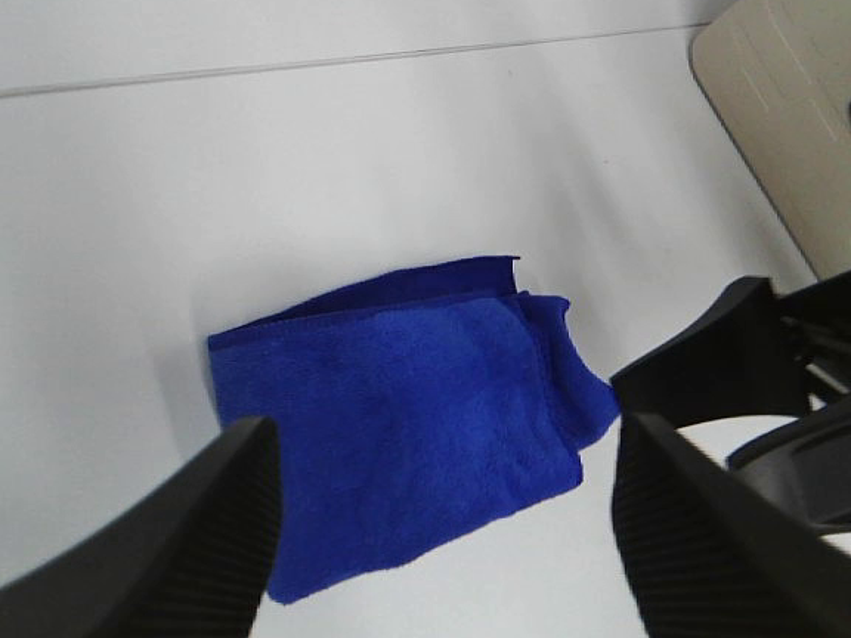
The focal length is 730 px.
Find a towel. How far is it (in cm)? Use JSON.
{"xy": [435, 400], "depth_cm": 30.7}
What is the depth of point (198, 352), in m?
0.312
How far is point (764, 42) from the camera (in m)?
0.490
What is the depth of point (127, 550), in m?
0.079
